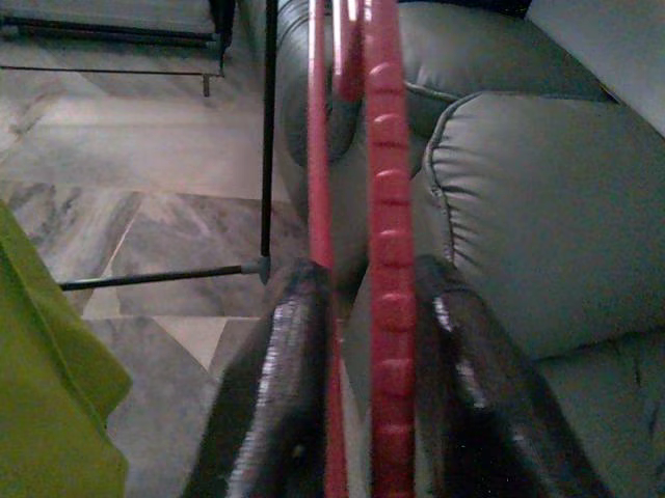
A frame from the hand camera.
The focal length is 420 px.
From this vantage point, how far off is the spot at <373, 238> in centimetres?

8.2 centimeters

Let me check the distance from the spot at <373, 238> to the spot at <185, 322>. Report lengths in centimetres.

77.6 centimeters

What distance is there between the spot at <160, 427> and the spot at <165, 349> in centimetres?

13.7 centimeters

Estimate depth: the spot at <248, 352>. Report lengths in centimetres.

6.5 centimeters

How far from the camera would you say the spot at <185, 322> is in centimetres?

79.0 centimeters

the spot at <160, 427> or the spot at <127, 155> nearer to camera

the spot at <160, 427>

Camera distance of the spot at <165, 349> in centimetres?

75.4 centimeters

Measure the spot at <443, 332> to the spot at <127, 155>, straight line. Report lengths in centimetres.

104.2 centimeters

